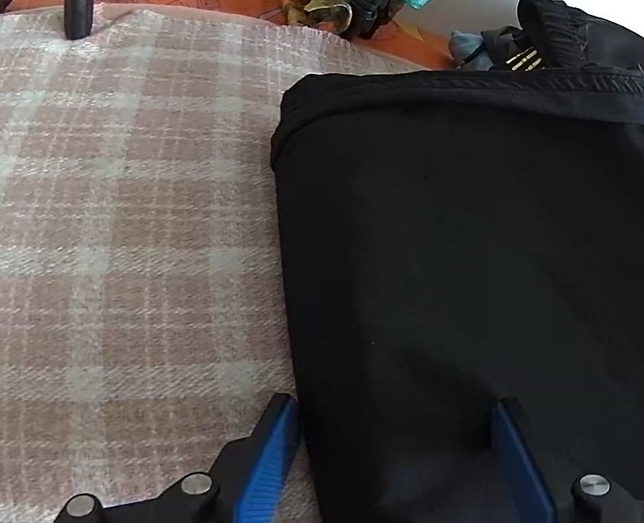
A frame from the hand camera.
Prompt: What distance separates the spot at [67, 311] from the camera?
A) 4 cm
B) 11 cm
C) 6 cm
Response: B

Prompt: Depth ordering question: the spot at [406, 511] in front of the spot at [488, 266] relative to the camera?
A) No
B) Yes
Response: B

Prompt: Depth order question: does the spot at [386, 476] come after the spot at [556, 190] going away from the camera?
A) No
B) Yes
Response: A

Prompt: Tell me the distance between the spot at [261, 441] and the spot at [67, 311].
A) 7 cm
B) 14 cm
Response: A

Prompt: Find which of the spot at [261, 441] and the spot at [287, 117] lies farther from the camera.
A) the spot at [287, 117]
B) the spot at [261, 441]
Response: A

